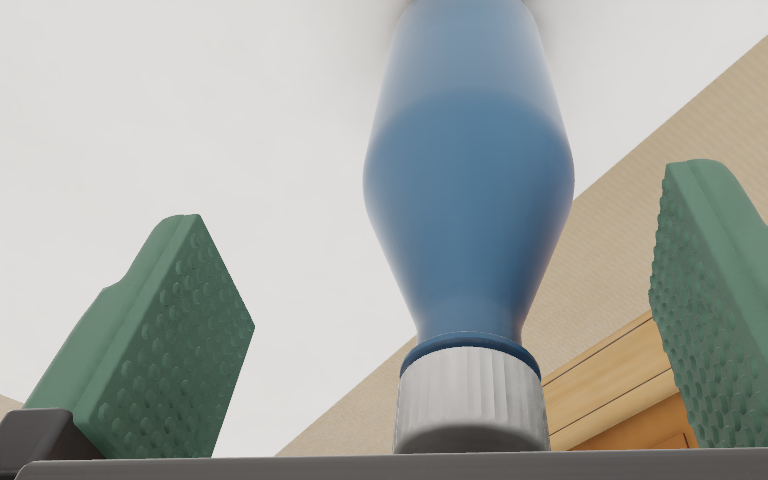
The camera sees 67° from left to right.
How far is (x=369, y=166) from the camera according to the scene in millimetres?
158

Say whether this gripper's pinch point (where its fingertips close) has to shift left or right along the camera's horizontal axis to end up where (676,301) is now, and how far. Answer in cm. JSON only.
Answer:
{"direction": "right", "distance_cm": 4.5}

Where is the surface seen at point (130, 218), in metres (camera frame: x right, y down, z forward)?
(-0.137, -0.012, 0.316)

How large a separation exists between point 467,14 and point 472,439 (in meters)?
0.140

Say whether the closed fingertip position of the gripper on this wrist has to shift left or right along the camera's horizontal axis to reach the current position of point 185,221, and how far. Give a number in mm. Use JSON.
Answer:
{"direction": "left", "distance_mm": 53}

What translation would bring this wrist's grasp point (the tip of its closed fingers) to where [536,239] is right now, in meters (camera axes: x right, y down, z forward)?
(0.025, -0.004, 0.003)

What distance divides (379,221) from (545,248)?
0.137 feet

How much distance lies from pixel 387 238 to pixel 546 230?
38 millimetres

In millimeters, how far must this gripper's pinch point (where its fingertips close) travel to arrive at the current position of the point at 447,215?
10

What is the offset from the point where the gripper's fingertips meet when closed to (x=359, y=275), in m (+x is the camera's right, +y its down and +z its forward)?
(-0.024, 0.016, 0.197)

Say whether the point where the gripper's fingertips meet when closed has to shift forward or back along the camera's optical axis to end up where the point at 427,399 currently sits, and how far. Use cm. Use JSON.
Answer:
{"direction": "back", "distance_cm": 3.0}

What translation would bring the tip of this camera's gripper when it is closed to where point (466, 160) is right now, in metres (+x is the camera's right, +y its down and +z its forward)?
(0.009, -0.022, 0.005)

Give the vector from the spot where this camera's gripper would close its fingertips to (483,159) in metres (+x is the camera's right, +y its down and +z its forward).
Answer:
(0.013, -0.023, 0.005)

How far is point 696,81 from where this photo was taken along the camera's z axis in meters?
0.238

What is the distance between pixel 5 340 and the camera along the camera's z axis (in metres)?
0.401

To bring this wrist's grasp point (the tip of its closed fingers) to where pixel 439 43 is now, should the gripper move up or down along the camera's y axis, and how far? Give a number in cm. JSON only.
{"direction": "up", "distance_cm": 6.2}

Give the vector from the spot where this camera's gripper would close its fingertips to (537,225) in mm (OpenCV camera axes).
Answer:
(25, -7, 4)

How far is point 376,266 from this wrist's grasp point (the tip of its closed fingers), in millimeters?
192

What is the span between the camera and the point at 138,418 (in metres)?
0.100

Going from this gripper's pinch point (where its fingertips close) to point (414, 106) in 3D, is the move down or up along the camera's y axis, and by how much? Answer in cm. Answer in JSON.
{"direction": "up", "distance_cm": 3.8}
